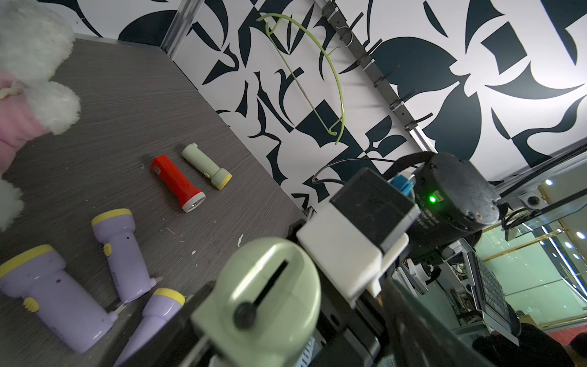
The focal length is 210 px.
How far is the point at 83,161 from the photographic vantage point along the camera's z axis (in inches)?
13.52

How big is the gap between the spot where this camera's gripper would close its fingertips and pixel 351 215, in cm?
4.5

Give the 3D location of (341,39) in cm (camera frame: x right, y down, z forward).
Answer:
(12.1, -36.1, 58.0)

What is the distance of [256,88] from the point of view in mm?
711

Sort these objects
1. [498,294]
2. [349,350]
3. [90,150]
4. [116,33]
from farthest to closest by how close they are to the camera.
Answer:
[498,294] > [116,33] > [90,150] > [349,350]

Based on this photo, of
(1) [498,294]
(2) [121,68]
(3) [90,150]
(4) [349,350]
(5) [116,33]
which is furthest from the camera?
(1) [498,294]

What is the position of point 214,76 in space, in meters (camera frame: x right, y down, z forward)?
(-0.302, -0.333, 0.731)

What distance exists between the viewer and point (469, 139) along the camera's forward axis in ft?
2.013

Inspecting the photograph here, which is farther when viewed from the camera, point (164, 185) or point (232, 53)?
point (232, 53)

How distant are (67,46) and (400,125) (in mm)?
745

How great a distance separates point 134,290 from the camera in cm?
27.9

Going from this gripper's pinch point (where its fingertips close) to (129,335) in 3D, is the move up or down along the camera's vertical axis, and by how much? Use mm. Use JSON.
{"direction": "down", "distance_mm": 149}

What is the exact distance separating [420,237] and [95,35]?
2.609ft

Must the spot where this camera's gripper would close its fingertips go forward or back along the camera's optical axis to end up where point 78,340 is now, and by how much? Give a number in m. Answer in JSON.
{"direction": "forward", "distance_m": 0.125}

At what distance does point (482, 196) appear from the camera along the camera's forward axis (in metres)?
0.143

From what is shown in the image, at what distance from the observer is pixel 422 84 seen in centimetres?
59.2

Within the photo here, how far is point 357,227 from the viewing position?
76 millimetres

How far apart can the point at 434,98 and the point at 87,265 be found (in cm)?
82.1

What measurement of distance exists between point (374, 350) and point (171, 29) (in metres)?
0.901

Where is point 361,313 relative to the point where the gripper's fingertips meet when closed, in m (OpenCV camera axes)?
(0.039, 0.030, 0.032)

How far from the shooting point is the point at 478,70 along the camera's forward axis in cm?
55.0

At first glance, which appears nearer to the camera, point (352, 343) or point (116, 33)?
point (352, 343)

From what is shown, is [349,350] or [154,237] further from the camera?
[154,237]

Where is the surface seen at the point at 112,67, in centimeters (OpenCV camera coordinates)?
(-44.6, -24.3, 49.0)

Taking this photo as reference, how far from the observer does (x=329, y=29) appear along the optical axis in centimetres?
59.5

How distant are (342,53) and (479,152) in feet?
1.635

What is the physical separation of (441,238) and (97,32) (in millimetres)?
805
